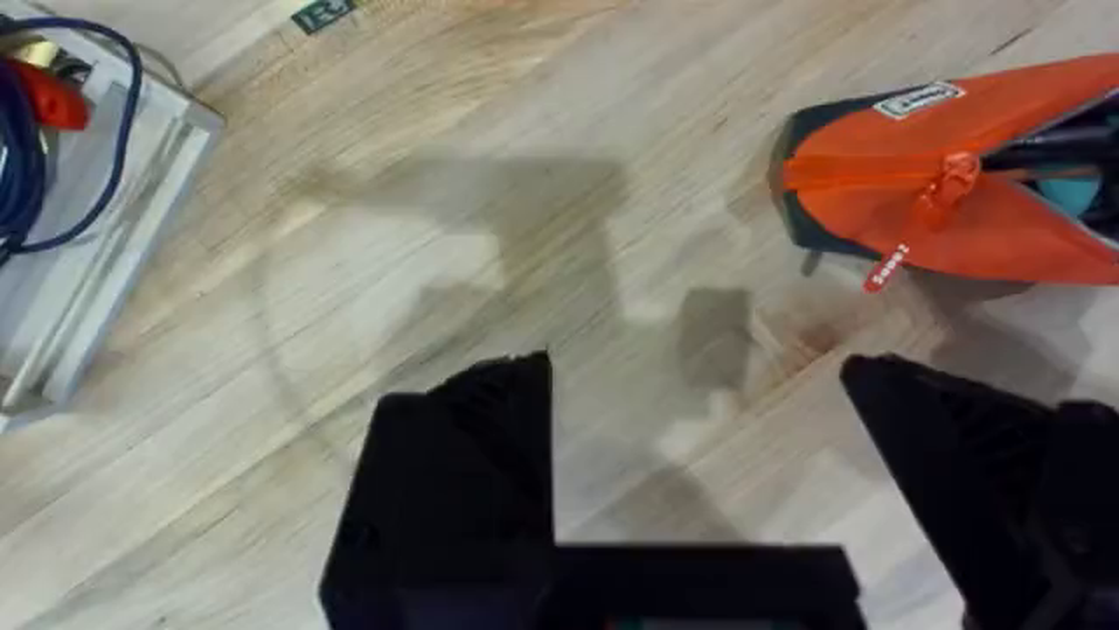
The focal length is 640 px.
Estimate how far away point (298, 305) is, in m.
0.35
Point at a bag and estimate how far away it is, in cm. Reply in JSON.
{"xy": [911, 181], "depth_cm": 28.3}
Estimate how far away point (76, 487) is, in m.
0.35
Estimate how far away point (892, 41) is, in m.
0.36
